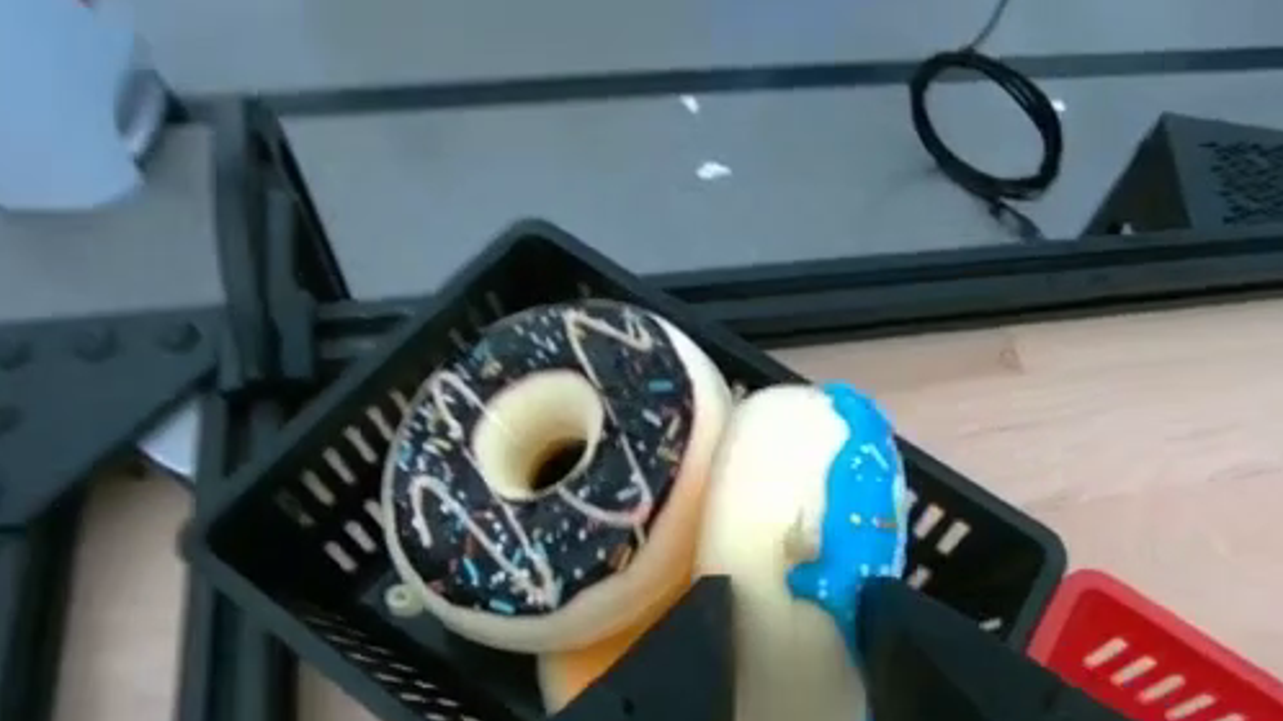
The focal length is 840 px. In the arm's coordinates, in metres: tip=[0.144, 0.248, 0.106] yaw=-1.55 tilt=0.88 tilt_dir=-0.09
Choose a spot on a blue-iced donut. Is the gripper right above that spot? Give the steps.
Blue-iced donut: pixel (817, 606)
Where the gripper would land: (791, 611)
Error right in the picture ≈ 0.004 m
Error up in the picture ≈ 0.001 m
Picture right, in the arm's axes = (cos(yaw), sin(yaw)) = (cos(-1.55), sin(-1.55)) = (0.021, -1.000)
Picture up, in the arm's axes = (-sin(yaw), cos(yaw)) = (1.000, 0.021)
Move = error right · picture right + error up · picture up = 0.004 · (0.021, -1.000) + 0.001 · (1.000, 0.021) = (0.001, -0.004) m
Goal = tip + move = (0.144, 0.248) + (0.001, -0.004) = (0.145, 0.244) m
Distance to move = √(0.001² + (-0.004)²) = 0.004 m
Lined up (within 0.02 m)? 0.004 < 0.02, so yes
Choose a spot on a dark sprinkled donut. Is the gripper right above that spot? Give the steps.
Dark sprinkled donut: pixel (539, 477)
Where the gripper would land: (791, 611)
Error right in the picture ≈ -0.042 m
Error up in the picture ≈ 0.054 m
Picture right, in the arm's axes = (cos(yaw), sin(yaw)) = (cos(-1.55), sin(-1.55)) = (0.021, -1.000)
Picture up, in the arm's axes = (-sin(yaw), cos(yaw)) = (1.000, 0.021)
Move = error right · picture right + error up · picture up = -0.042 · (0.021, -1.000) + 0.054 · (1.000, 0.021) = (0.053, 0.043) m
Goal = tip + move = (0.144, 0.248) + (0.053, 0.043) = (0.197, 0.291) m
Distance to move = √(0.053² + 0.043²) = 0.068 m
Lined up (within 0.02 m)? 0.068 ≥ 0.02, so no
